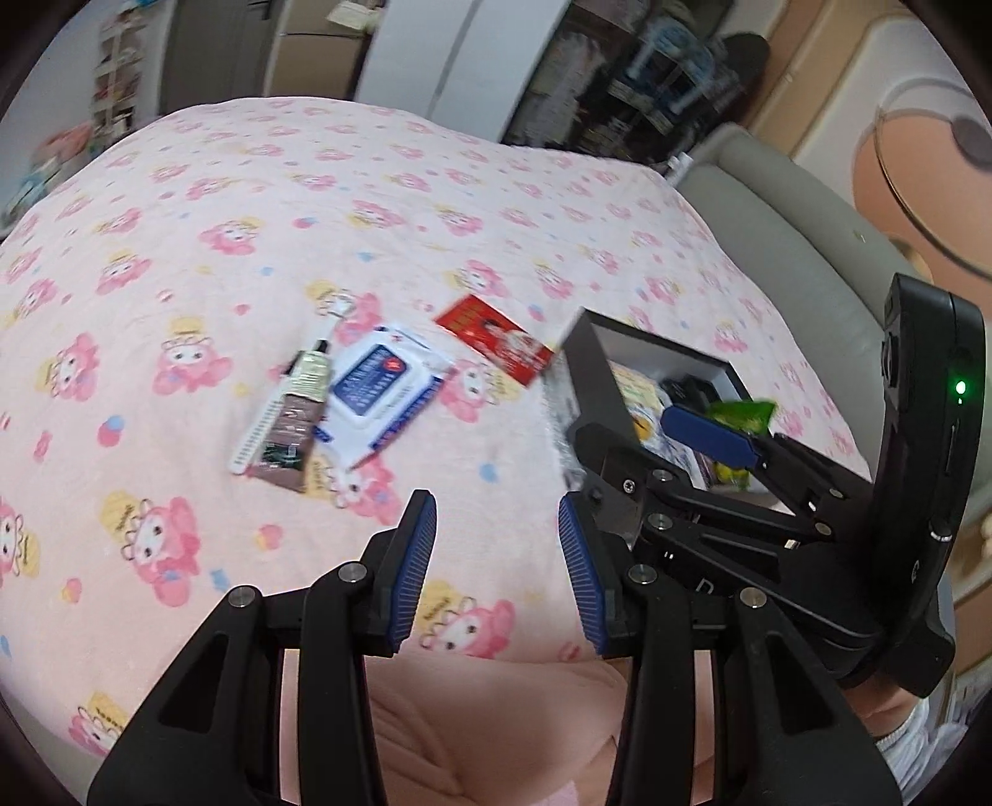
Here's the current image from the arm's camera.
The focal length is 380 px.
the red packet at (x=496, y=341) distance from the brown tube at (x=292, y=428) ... 0.263 metres
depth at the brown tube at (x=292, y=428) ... 0.290 metres
